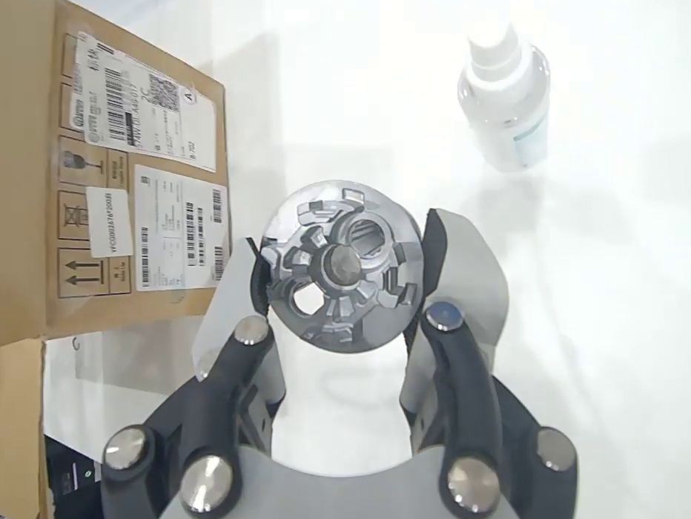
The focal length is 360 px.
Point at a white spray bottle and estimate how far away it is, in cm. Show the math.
Location: (506, 108)
Opposite edges: (457, 94), (549, 98)
Span in pixels = √((549 − 457)² + (98 − 94)²) = 92 px
Physical span ≈ 4.1 cm
Distance from the camera = focal length × physical span / span in pixels = 360 × 4.1 / 92 = 16.0 cm
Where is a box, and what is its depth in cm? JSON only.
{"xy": [138, 158], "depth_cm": 28.0}
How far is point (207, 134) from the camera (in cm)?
34.2
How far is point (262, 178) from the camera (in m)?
0.34
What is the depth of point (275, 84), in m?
0.34
